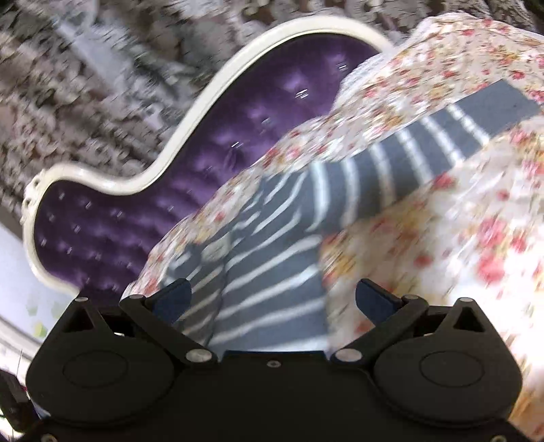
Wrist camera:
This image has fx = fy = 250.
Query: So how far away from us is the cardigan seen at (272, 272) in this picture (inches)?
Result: roughly 11.6 in
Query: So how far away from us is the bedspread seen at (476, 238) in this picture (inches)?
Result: roughly 6.1 in
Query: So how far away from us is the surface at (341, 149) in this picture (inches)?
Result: roughly 13.4 in
